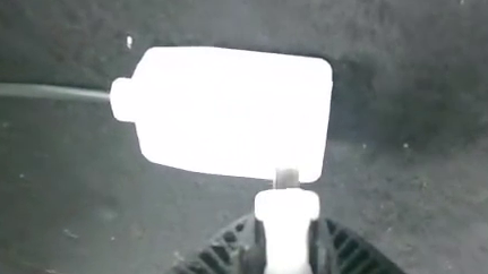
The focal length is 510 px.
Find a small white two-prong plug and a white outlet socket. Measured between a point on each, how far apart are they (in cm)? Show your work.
Small white two-prong plug: pixel (287, 246), depth ≈ 12.5 cm
White outlet socket: pixel (233, 111), depth ≈ 12.9 cm
Gap across the image ≈ 3.6 cm
Depth gap = 12.9 - 12.5 = 0.4 cm
Distance = √(gap across the image² + depth gap²) = √(3.6² + 0.4²) = 3.6 cm
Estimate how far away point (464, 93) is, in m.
0.14
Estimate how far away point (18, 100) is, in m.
0.15
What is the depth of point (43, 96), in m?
0.15
